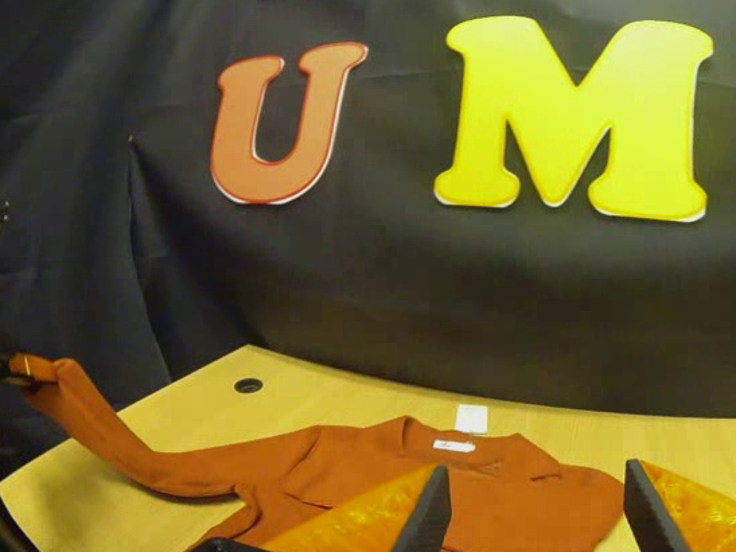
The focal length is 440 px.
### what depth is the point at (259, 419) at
about 62.4 centimeters

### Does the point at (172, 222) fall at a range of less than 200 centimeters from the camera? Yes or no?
yes

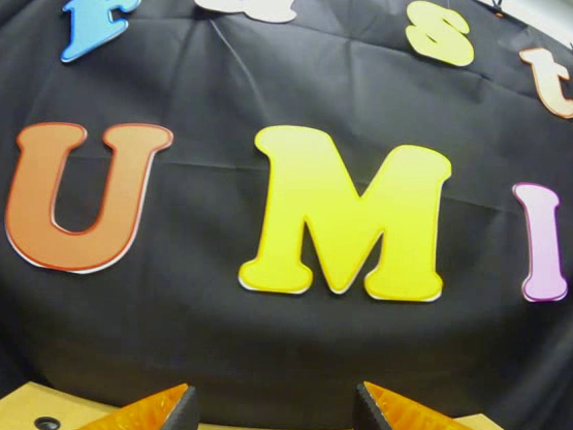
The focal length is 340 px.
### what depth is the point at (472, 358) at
about 51.7 centimeters

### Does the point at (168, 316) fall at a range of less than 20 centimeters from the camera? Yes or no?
no

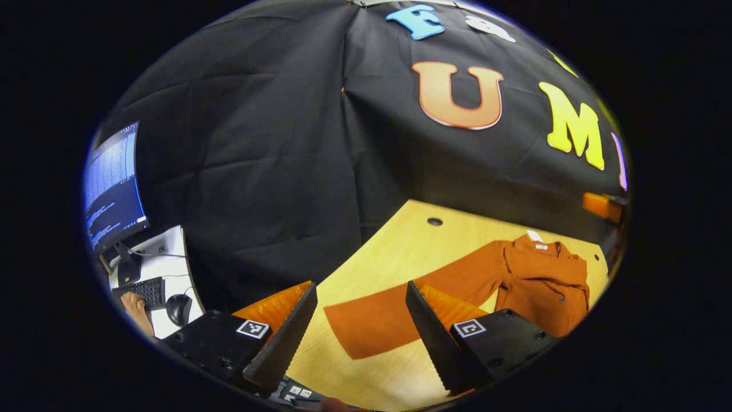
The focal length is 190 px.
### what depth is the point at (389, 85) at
about 52.7 centimeters

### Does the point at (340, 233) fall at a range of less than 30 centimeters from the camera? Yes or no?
no

